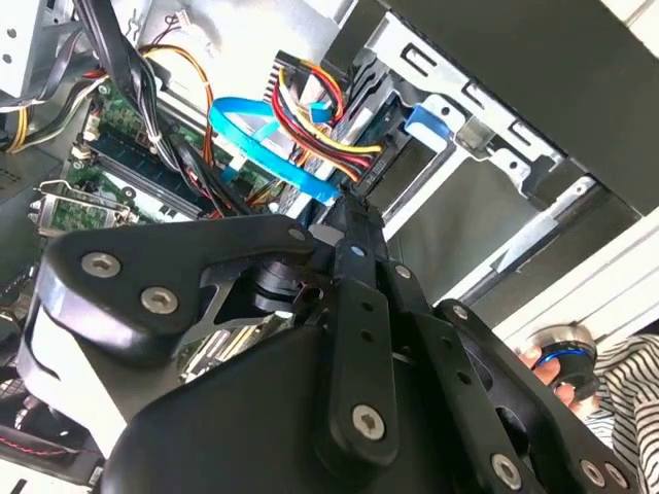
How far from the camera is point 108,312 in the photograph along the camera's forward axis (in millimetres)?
64

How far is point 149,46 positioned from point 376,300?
10.23 inches

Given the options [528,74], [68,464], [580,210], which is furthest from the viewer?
[68,464]

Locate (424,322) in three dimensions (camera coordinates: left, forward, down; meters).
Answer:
(-0.023, 0.097, 0.018)

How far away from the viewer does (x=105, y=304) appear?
6.5 centimetres

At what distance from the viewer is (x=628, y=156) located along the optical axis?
0.141 m

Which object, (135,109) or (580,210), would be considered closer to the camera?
(580,210)

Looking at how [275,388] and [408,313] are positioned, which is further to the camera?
[408,313]

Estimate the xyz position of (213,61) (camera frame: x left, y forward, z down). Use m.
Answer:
(0.083, 0.298, -0.135)

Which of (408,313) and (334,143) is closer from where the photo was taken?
(408,313)

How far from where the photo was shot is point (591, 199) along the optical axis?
0.507 ft

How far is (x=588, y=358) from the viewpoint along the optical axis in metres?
0.409

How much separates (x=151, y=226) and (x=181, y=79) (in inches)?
10.17

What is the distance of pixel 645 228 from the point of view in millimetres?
355

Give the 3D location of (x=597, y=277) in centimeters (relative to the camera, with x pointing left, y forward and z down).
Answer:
(-25.9, 38.7, 3.1)

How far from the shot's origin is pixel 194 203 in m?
0.313

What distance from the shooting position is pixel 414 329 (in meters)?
0.096

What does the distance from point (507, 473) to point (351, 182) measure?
0.415ft

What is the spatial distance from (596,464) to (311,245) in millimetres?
81

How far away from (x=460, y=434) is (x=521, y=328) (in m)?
0.408

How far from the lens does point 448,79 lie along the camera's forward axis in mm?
135

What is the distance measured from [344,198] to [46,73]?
193mm

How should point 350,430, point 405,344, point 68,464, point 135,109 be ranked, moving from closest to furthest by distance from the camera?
point 350,430 → point 405,344 → point 135,109 → point 68,464
